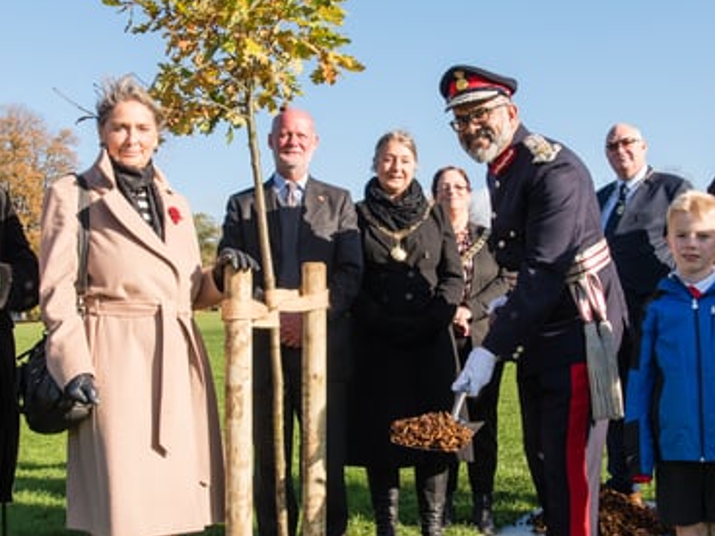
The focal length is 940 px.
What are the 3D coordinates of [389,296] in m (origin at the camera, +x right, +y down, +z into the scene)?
(0.20, 0.18, 5.87)

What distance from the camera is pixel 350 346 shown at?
18.9 feet

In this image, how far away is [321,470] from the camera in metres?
4.56

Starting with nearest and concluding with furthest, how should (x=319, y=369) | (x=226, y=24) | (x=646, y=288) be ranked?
(x=226, y=24), (x=319, y=369), (x=646, y=288)

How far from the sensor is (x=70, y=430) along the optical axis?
4.12 meters

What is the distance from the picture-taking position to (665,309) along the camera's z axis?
424cm

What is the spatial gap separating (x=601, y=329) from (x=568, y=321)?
16 cm

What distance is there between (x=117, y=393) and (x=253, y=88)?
1.43 meters

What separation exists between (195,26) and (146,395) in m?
1.58

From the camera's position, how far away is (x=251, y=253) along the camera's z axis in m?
5.69

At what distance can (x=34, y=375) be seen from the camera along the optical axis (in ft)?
13.1

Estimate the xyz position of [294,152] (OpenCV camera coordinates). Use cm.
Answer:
(-38, -70, 568)

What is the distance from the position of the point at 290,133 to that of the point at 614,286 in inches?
86.2

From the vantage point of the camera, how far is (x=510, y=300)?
4.35 metres

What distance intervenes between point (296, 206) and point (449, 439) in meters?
2.09

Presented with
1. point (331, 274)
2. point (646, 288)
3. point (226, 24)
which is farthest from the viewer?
point (646, 288)

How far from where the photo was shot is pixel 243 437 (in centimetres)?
410

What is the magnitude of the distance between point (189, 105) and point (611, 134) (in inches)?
161

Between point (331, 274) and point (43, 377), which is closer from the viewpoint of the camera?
point (43, 377)

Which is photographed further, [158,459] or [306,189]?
[306,189]

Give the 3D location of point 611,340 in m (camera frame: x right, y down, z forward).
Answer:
(1.16, 0.33, 4.28)

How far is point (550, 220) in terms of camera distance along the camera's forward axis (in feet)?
14.1

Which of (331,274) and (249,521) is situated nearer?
(249,521)
